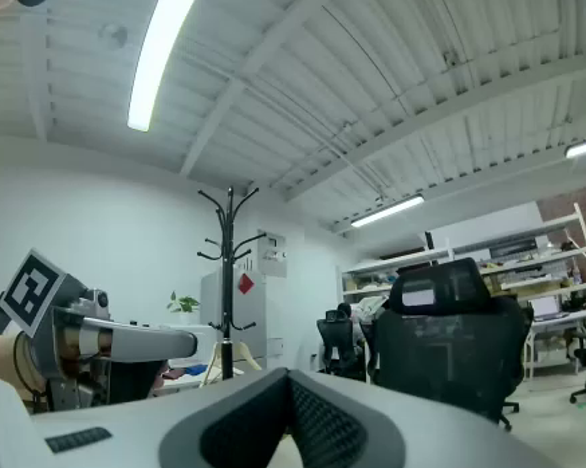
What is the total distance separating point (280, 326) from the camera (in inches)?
90.46

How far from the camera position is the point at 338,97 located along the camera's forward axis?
1703mm

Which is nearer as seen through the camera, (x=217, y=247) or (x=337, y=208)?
(x=217, y=247)

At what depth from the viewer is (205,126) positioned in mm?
1722

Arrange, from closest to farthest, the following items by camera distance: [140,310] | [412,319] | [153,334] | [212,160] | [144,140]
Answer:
[153,334] < [412,319] < [140,310] < [144,140] < [212,160]

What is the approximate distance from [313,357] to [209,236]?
2.142 meters

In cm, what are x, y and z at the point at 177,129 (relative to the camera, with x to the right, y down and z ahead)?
(-116.3, -112.4, 187.2)

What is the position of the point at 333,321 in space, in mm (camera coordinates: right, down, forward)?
(507, 1059, 2311)

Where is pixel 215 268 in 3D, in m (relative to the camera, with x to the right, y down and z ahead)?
(-0.894, 0.382, 2.201)

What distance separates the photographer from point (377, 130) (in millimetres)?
2039

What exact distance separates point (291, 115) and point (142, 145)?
1663 millimetres

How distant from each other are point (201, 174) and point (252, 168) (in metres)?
0.662

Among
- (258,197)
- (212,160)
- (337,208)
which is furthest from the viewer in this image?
(337,208)

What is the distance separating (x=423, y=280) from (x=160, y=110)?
2397 millimetres

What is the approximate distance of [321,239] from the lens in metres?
3.565

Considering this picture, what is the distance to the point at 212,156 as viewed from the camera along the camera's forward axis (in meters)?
2.300

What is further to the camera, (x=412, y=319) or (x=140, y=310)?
(x=140, y=310)

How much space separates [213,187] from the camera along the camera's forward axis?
255.5cm

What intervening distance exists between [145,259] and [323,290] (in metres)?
2.527

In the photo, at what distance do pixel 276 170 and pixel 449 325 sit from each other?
250.7 centimetres

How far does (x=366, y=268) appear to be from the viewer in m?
3.476

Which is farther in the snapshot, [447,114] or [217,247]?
[217,247]

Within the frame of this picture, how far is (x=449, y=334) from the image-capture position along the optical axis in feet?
1.602
